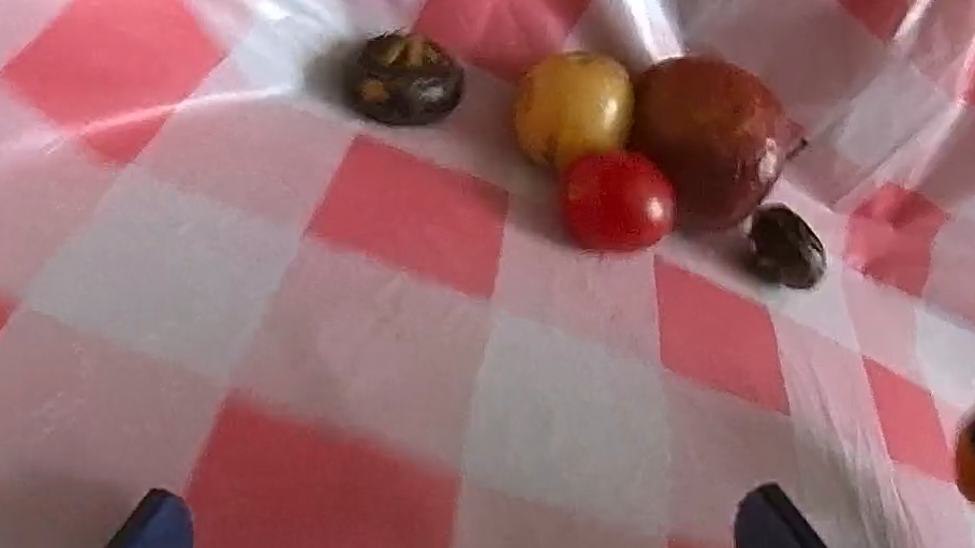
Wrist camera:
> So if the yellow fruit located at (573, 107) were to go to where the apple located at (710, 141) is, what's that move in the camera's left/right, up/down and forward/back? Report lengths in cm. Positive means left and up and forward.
(-4.6, -1.1, -0.7)
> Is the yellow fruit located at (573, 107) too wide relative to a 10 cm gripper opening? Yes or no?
No
